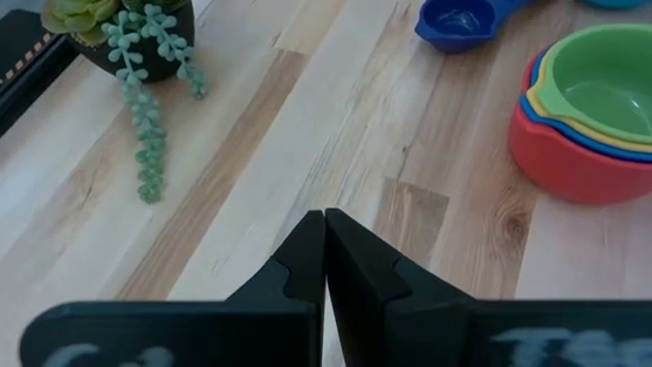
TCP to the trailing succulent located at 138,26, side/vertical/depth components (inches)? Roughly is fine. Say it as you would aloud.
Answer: Five inches left, then two inches up, then eight inches forward.
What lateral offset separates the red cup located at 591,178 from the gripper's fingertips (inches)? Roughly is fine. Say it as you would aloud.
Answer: Five inches right.
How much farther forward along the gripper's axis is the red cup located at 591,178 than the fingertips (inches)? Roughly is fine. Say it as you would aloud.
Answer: Three inches.
